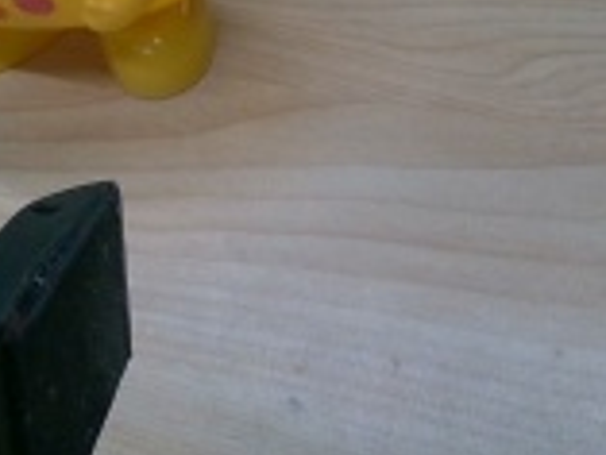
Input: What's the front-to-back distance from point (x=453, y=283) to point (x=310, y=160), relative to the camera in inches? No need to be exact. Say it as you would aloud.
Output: One inch
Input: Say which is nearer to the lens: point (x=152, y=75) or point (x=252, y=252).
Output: Point (x=252, y=252)
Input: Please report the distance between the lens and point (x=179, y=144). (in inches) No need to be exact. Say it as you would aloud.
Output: Nine inches
